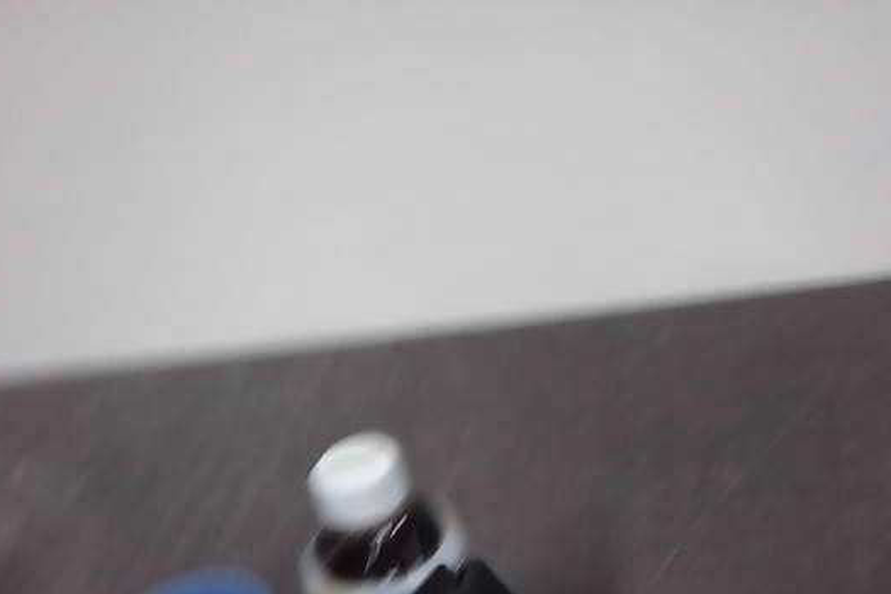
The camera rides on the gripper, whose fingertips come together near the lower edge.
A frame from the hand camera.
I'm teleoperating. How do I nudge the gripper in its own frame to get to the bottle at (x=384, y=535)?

left 1.0 inches, down 2.6 inches, forward 5.0 inches

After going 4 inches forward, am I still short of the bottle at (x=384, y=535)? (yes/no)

yes

